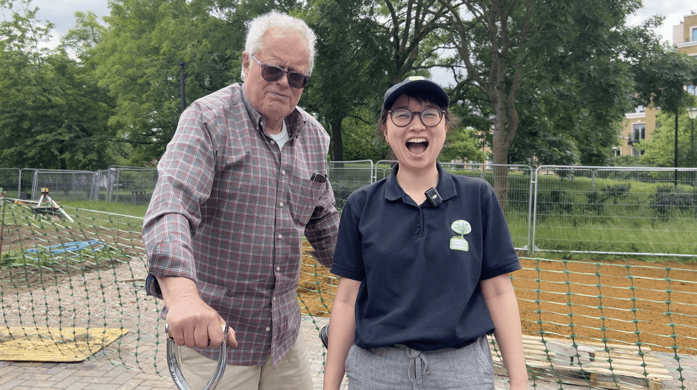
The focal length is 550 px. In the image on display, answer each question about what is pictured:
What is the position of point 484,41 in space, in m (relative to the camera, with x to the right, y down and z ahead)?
(4.70, -5.29, 19.00)

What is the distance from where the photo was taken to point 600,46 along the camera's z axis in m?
13.4

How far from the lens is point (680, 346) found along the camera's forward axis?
642cm

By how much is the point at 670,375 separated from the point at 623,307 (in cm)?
335

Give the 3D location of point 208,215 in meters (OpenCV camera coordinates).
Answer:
(-0.54, 0.08, 2.13)

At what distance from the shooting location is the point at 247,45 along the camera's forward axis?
2252 millimetres

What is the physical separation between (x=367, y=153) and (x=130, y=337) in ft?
92.4

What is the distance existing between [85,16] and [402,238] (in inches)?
1695

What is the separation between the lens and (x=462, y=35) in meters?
17.6

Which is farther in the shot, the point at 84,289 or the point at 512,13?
the point at 512,13

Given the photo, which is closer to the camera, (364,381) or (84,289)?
(364,381)

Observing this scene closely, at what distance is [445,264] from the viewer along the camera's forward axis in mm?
1738

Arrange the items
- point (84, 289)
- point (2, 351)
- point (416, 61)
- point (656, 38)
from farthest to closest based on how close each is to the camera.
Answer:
point (416, 61) → point (656, 38) → point (84, 289) → point (2, 351)

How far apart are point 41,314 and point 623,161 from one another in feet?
148

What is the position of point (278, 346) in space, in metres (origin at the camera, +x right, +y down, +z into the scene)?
(-0.30, 0.64, 2.35)

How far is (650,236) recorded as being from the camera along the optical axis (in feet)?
38.6

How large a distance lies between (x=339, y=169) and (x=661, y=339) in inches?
335

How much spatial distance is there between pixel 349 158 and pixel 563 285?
2397cm

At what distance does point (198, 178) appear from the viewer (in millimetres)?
1896

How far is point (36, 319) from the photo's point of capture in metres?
6.67

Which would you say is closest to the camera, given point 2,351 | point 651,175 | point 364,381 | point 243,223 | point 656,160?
point 364,381

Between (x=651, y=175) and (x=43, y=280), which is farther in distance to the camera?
(x=651, y=175)

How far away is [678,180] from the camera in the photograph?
37.2ft
